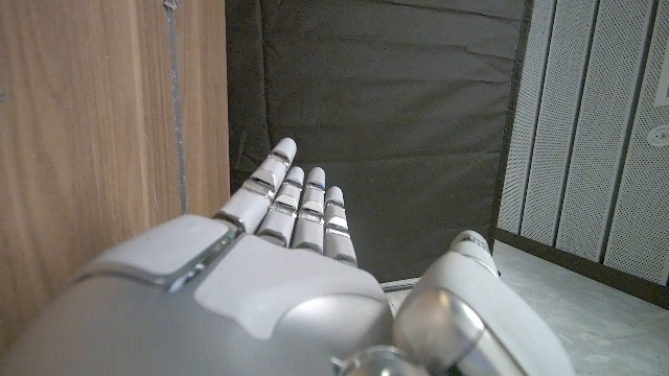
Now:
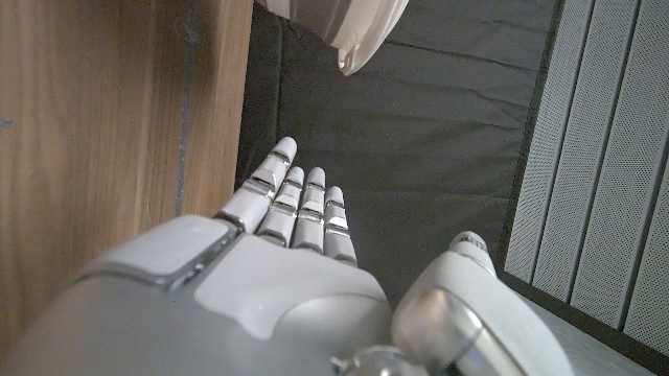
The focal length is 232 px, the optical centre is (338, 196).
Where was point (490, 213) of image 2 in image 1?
[484, 169]
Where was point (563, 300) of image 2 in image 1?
[549, 244]
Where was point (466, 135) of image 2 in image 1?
[456, 93]
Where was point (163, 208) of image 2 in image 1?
[169, 195]
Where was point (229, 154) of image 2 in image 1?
[221, 137]
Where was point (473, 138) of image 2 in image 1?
[462, 96]
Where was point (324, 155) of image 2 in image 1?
[317, 128]
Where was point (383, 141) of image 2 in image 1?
[375, 108]
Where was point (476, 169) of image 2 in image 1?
[467, 127]
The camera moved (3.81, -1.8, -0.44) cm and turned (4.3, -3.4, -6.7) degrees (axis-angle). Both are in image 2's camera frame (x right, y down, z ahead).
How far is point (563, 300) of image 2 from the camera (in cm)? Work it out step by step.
In image 1: (549, 244)
Lens distortion: small, but non-square pixels can throw off triangulation
Depth by eye ≈ 114.9 cm
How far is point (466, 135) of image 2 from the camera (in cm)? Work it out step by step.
In image 1: (456, 93)
Lens distortion: small, but non-square pixels can throw off triangulation
Depth by eye ≈ 69.0 cm
